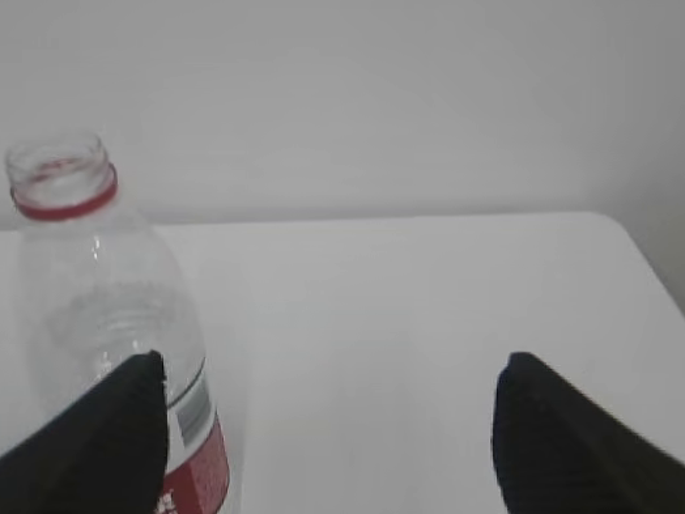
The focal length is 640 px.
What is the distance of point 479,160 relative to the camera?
522mm

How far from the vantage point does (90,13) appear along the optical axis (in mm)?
424

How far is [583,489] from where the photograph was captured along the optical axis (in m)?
0.085

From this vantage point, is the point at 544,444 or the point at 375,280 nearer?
the point at 544,444

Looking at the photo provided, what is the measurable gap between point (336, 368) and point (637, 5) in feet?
1.041

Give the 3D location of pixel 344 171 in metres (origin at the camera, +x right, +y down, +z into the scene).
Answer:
(0.002, -0.070, 0.522)

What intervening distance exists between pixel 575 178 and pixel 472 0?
185 mm

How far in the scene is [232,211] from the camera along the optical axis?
0.541 m

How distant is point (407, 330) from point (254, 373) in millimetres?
107

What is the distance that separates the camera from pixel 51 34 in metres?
0.432

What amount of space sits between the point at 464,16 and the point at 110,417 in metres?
0.411

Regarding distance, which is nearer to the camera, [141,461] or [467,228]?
[141,461]

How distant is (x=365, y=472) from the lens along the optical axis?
35.2 cm

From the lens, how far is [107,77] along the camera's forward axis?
1.495 ft

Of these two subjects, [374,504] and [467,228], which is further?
[467,228]

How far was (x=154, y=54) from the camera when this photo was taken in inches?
17.52

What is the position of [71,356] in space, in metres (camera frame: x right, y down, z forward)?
(-0.093, 0.034, 0.222)
